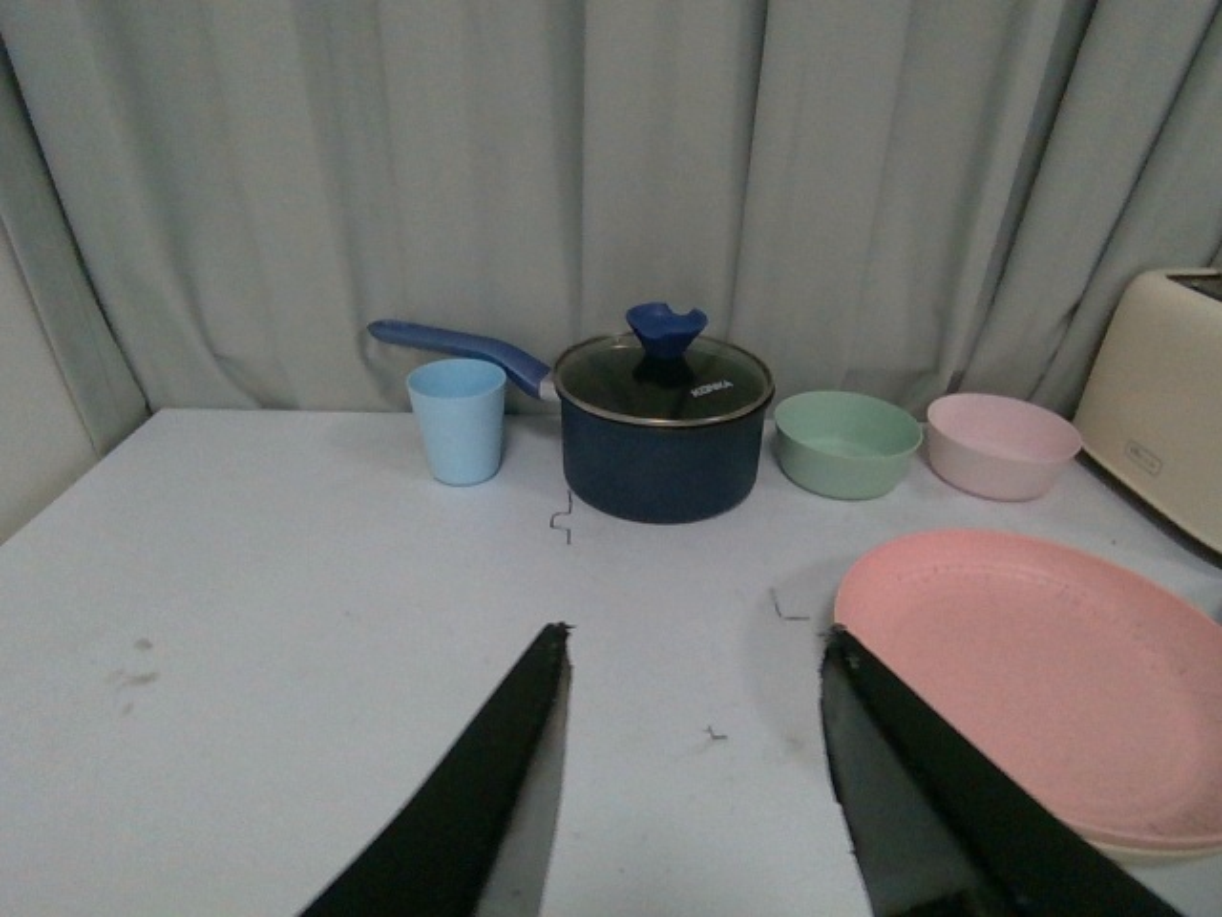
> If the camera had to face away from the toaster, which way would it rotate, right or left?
left
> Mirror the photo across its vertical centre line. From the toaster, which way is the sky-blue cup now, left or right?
right
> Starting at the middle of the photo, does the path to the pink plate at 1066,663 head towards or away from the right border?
towards
